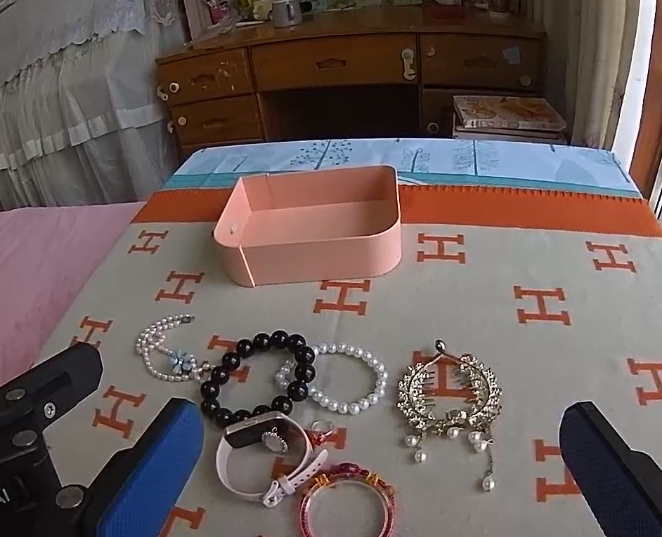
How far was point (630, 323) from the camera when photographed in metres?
0.30

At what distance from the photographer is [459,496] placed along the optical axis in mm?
231

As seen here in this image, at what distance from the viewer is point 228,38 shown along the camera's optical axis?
4.073 ft

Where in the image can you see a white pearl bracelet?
(352, 378)

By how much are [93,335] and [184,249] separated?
145 mm

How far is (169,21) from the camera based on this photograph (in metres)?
1.33

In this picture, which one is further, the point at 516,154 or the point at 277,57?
the point at 277,57

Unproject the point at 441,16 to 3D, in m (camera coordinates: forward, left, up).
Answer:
(1.110, -0.311, 0.768)

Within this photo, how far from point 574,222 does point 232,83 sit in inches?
45.13

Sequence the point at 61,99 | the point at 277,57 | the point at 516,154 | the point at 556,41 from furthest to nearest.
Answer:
the point at 61,99 > the point at 277,57 > the point at 556,41 > the point at 516,154

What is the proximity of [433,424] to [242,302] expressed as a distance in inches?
8.23

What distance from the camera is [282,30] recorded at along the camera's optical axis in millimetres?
1182

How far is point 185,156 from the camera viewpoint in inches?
58.01

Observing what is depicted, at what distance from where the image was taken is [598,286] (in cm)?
33.7

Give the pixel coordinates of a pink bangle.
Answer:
[348, 514]

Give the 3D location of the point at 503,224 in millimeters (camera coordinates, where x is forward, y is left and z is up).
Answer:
(422, -179, 47)

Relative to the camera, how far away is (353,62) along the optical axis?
1.12 metres

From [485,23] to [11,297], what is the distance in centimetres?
135.2

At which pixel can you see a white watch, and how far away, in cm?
(266, 450), 27.9 cm

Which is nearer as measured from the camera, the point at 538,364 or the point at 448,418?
the point at 448,418
